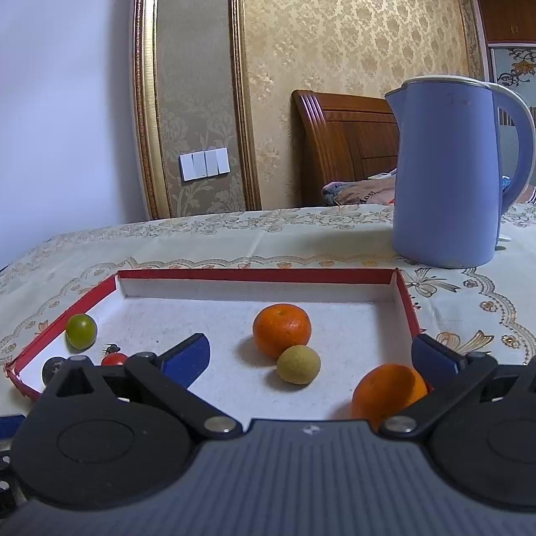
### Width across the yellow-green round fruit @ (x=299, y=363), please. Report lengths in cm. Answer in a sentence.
I'd put it at 2.9 cm.

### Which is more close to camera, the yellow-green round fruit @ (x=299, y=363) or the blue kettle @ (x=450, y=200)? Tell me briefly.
The yellow-green round fruit, it seems.

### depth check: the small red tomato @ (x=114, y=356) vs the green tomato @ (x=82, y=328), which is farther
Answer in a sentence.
The green tomato is farther.

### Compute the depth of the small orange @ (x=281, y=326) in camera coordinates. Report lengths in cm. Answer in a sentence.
It's roughly 21.3 cm from the lens.

